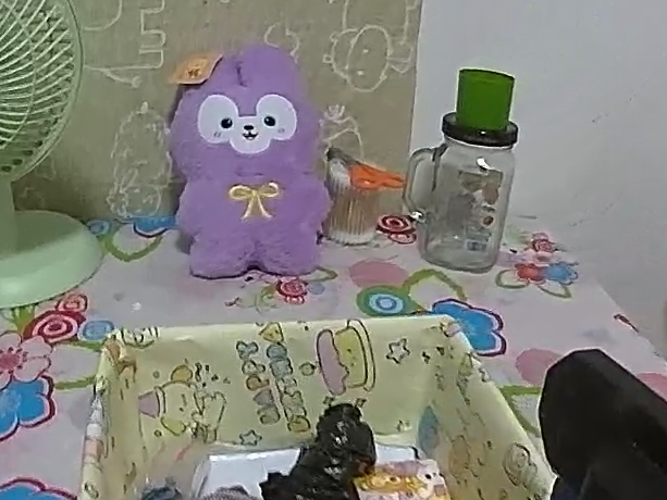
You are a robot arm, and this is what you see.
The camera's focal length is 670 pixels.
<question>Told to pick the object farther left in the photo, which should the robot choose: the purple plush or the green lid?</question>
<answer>the purple plush</answer>
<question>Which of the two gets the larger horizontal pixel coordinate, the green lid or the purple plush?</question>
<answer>the green lid</answer>
